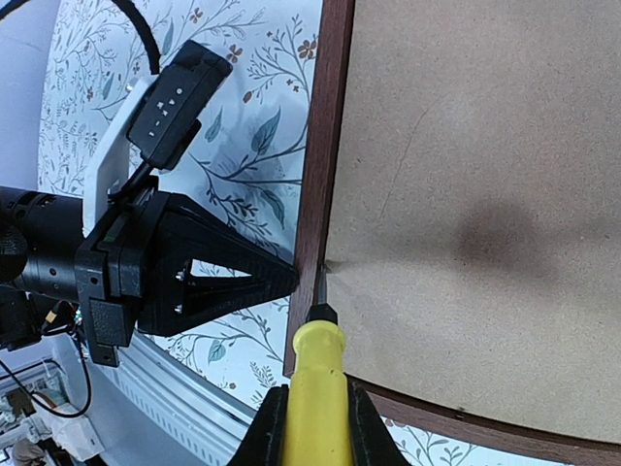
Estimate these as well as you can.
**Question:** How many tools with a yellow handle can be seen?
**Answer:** Just one.

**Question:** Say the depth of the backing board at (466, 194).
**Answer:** Approx. 0.140 m

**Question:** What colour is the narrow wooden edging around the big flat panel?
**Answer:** The edging is a dark reddish brown.

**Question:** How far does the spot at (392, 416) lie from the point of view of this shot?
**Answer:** Approx. 0.168 m

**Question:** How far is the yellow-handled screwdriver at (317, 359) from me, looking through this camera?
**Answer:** Approx. 0.093 m

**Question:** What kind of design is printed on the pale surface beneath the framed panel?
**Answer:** It has a printed design of leafy branches with small flowers.

